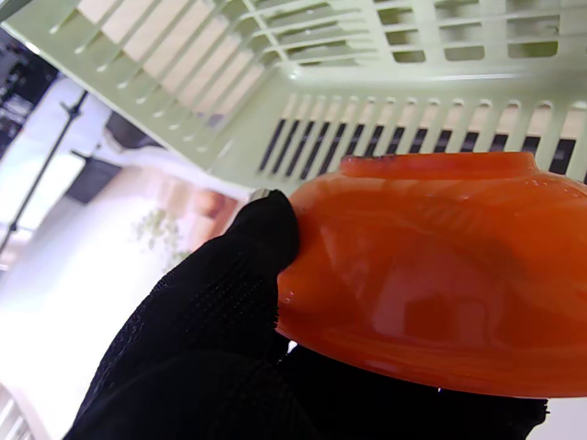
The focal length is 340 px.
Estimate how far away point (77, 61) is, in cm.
28.1
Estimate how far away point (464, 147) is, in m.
0.271
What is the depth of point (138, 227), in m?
0.740
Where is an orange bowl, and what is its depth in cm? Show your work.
Position in the image: (469, 283)
Edge pixels: (483, 153), (483, 393)
Apparent size = 393 − 153 = 240 px
Real size ≈ 6.8 cm
Distance from the camera = focal length × real size / apparent size = 340 × 6.8 / 240 = 9.6 cm
